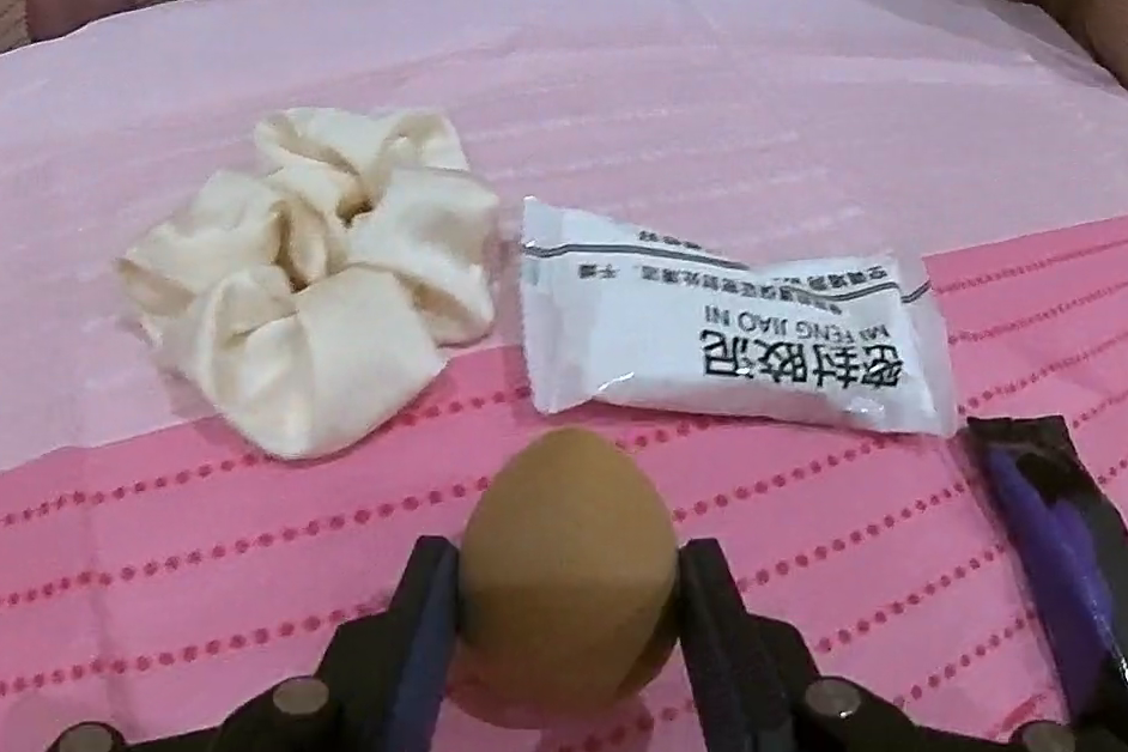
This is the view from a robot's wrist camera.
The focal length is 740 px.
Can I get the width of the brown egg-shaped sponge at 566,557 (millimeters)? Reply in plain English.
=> The brown egg-shaped sponge at 566,557 has a width of 33 mm.
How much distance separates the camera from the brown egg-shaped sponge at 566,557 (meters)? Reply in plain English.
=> The range from the camera to the brown egg-shaped sponge at 566,557 is 0.106 m.
